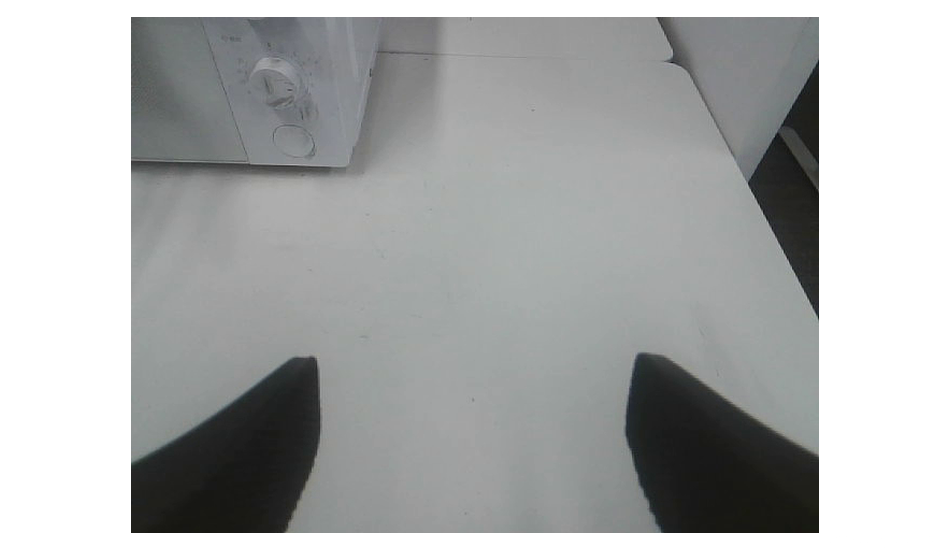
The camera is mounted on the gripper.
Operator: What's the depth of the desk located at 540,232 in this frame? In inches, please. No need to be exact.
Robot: About 19 inches.
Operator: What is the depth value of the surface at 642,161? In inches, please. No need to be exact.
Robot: About 22 inches.
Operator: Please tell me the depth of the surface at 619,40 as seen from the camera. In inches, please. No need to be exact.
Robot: About 29 inches.
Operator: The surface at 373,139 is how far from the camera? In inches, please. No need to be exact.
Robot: About 22 inches.
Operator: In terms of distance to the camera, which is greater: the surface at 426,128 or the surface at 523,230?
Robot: The surface at 426,128.
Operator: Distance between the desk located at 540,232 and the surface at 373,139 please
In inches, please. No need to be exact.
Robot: About 8 inches.
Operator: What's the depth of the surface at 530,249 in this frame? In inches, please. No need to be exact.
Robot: About 19 inches.
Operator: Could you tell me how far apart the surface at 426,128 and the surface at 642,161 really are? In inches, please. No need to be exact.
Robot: About 9 inches.
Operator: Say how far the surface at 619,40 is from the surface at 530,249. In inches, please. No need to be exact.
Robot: About 16 inches.
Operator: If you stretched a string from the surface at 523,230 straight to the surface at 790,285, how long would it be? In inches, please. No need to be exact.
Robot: About 9 inches.
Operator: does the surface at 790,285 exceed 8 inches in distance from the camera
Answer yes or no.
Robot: Yes.
